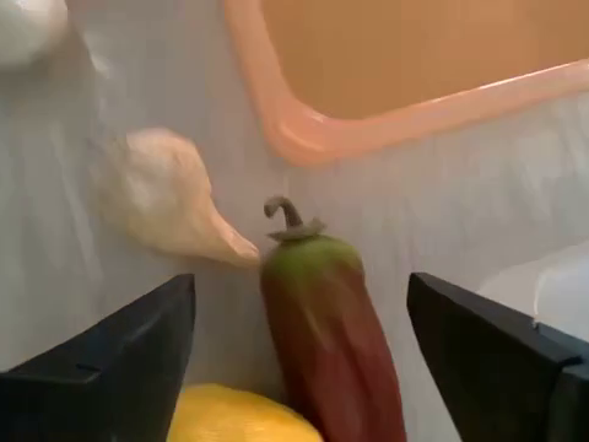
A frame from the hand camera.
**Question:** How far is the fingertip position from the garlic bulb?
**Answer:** Around 0.059 meters

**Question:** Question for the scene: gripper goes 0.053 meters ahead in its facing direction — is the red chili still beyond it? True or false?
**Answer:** False

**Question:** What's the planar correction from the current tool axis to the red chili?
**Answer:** Right by 0.010 meters / down by 0.029 meters

